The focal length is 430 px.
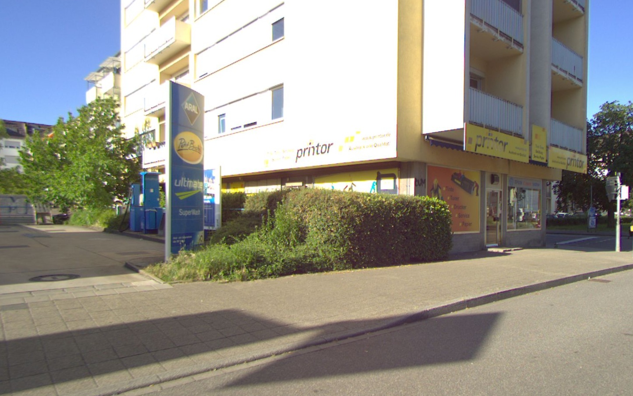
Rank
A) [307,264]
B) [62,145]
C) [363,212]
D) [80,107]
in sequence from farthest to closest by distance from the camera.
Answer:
1. [80,107]
2. [62,145]
3. [363,212]
4. [307,264]

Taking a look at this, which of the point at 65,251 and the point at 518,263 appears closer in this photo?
the point at 518,263

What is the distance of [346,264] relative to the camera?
1014cm

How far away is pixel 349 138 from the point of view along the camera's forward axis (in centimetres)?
1389

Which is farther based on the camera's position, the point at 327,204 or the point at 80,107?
the point at 80,107

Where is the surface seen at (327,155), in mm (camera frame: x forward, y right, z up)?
(14707, 390, 1374)

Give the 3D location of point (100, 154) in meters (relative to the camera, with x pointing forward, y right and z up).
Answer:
(27.19, -13.03, 2.49)

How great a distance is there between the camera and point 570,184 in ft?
131

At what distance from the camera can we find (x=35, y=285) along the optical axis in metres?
7.45

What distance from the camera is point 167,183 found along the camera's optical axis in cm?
950

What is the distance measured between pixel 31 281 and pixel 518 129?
14.0 metres

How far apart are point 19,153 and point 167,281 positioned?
21.1m

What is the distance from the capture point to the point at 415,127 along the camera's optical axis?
12908 mm

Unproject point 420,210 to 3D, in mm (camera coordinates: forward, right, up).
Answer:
(11610, 2806, -330)

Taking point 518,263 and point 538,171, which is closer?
point 518,263

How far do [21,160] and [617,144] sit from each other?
45736mm

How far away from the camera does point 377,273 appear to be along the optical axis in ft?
30.5

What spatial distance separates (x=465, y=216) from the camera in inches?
595

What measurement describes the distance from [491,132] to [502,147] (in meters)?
0.82

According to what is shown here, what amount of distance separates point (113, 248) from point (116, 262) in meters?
3.20

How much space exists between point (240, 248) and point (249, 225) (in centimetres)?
252

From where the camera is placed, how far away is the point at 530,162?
17.9m

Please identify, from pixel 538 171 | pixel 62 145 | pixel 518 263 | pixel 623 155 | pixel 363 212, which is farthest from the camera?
pixel 623 155
